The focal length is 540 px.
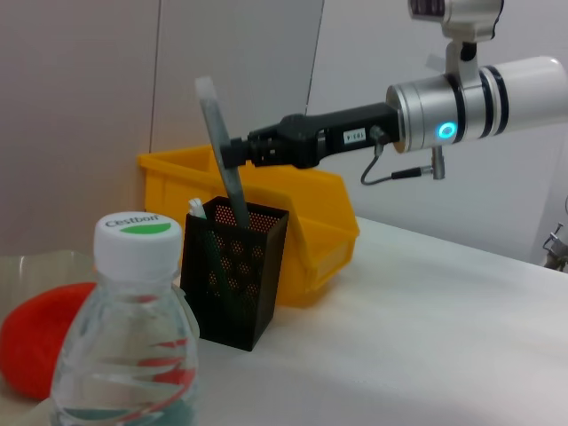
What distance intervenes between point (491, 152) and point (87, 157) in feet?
1.980

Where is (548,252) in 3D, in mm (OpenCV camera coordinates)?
(989, 138, 2003)

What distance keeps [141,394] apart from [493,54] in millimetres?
766

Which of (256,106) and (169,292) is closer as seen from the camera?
(169,292)

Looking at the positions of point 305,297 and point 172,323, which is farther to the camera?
point 305,297

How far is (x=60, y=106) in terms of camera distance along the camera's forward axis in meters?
0.470

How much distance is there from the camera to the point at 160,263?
19.6cm

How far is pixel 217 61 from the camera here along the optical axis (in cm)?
65.8

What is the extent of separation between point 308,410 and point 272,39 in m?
0.530

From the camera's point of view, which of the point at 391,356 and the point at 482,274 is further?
the point at 482,274

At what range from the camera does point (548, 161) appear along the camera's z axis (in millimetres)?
812

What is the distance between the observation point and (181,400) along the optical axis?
214 millimetres

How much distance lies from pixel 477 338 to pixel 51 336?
401 millimetres

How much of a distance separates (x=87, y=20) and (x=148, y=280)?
354 millimetres

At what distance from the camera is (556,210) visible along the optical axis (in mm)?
2326

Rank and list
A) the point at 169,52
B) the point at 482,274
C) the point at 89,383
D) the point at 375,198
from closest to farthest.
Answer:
the point at 89,383 → the point at 169,52 → the point at 482,274 → the point at 375,198

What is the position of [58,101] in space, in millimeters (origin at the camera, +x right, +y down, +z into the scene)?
(-188, -97, 465)

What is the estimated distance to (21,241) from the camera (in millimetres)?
470

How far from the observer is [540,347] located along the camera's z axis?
551mm

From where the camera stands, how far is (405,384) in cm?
44.9

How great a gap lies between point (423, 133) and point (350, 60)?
0.494m

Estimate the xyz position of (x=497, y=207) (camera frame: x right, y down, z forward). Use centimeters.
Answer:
(34.3, -1.2, 85.3)

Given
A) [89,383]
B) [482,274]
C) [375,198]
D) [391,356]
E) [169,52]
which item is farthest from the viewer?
[375,198]
